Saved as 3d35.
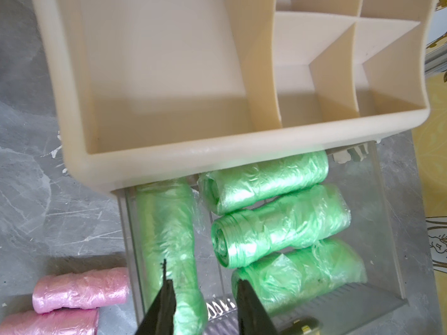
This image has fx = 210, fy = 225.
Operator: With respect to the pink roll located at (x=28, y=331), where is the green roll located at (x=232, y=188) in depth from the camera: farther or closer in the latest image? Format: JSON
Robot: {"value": "closer"}
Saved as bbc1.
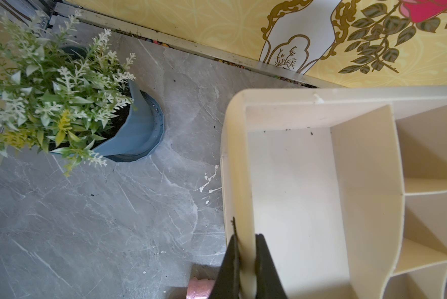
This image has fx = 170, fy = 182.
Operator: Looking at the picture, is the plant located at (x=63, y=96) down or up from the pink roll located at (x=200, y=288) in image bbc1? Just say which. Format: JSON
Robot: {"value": "up"}
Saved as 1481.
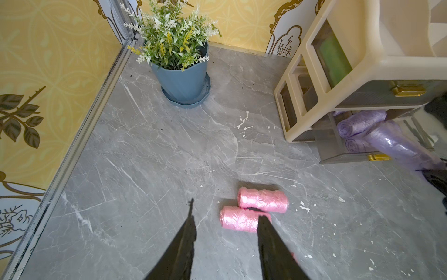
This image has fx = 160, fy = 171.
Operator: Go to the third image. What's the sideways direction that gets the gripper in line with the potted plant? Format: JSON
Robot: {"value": "left"}
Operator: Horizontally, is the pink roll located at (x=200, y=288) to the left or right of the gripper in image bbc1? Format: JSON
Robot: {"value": "left"}
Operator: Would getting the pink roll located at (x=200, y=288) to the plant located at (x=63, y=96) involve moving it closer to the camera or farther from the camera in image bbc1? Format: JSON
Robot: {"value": "closer"}
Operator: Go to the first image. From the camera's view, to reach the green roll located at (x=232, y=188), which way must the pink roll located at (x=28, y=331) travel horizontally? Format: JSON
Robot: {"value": "right"}
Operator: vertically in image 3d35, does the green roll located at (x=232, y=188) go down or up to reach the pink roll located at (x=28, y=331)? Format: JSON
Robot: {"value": "down"}
